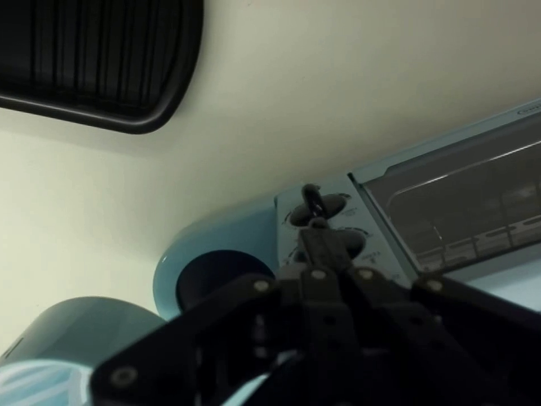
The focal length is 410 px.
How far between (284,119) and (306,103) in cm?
2.1

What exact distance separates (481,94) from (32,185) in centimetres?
37.1

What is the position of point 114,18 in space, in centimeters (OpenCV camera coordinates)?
(-11.6, -13.8, 30.1)

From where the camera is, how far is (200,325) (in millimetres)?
101

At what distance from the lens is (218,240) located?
0.34 m

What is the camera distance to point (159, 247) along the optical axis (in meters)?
0.37

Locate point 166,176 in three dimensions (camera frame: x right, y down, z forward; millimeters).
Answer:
(-88, -23, 345)

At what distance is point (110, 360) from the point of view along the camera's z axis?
0.09 metres

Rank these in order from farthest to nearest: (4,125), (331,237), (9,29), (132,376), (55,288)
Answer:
(55,288) > (4,125) > (9,29) > (331,237) > (132,376)

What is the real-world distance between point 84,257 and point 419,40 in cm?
33.3

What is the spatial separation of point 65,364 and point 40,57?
0.812 ft

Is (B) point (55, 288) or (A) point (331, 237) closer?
(A) point (331, 237)

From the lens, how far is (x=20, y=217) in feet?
1.18

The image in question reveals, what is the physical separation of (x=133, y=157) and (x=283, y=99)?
0.433ft

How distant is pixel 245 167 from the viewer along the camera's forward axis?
341 mm

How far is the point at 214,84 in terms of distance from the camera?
0.32m

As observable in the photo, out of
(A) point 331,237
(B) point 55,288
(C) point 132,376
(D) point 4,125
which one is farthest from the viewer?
(B) point 55,288

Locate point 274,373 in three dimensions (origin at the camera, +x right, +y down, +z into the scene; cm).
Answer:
(0.1, 3.8, 9.2)

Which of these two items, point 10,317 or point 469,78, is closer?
point 469,78

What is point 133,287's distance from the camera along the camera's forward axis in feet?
1.26

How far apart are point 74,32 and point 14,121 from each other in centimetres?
9.1

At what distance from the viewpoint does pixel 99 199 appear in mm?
353

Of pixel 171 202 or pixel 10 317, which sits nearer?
pixel 171 202
